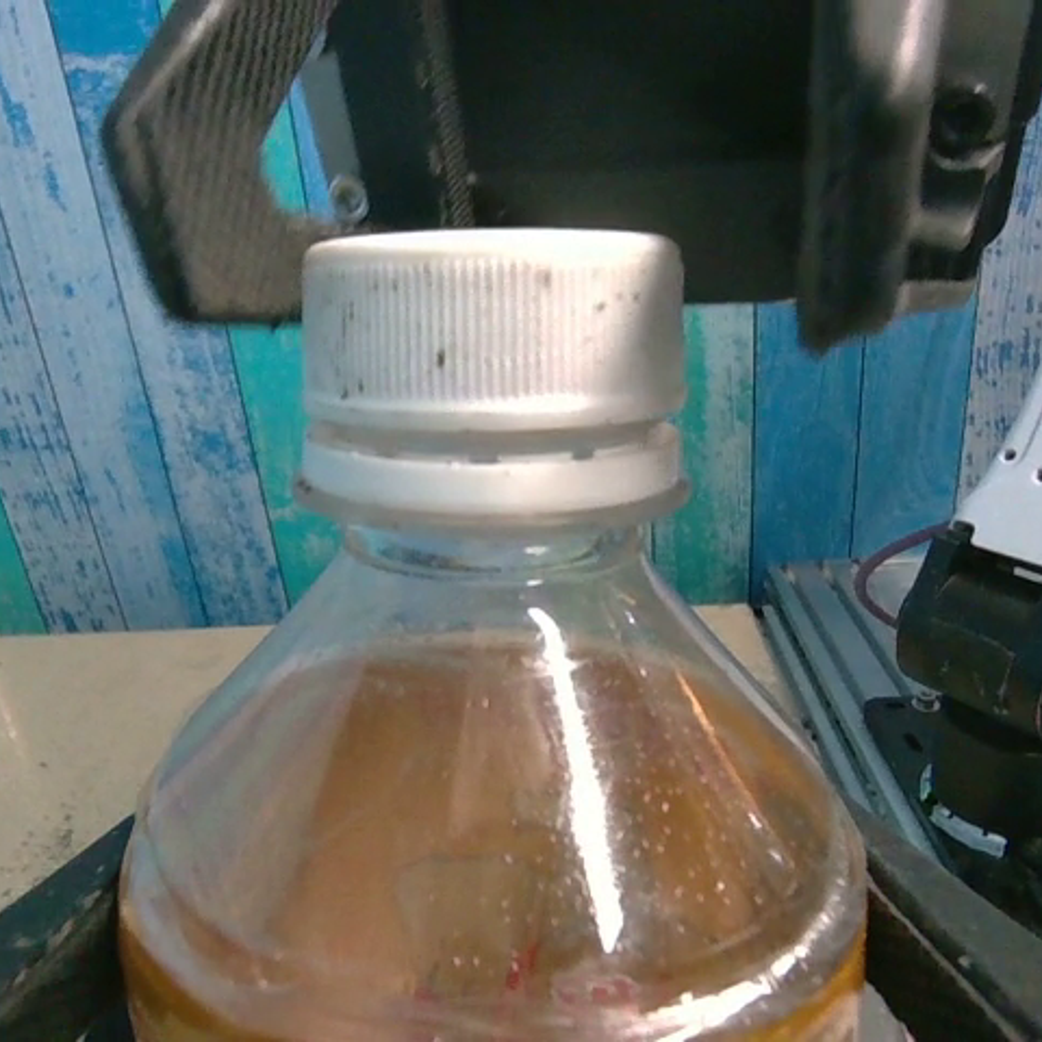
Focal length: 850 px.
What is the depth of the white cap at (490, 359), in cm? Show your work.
Physical span ≈ 1.9 cm
Edges: (490, 231), (490, 522)
Span in the image = 522 - 231 = 291 px
Distance = focal length · physical span / span in the image = 850 · 1.9 / 291 = 5.5 cm
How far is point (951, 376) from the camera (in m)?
0.642
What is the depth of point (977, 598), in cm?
36.1
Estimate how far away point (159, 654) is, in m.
0.670
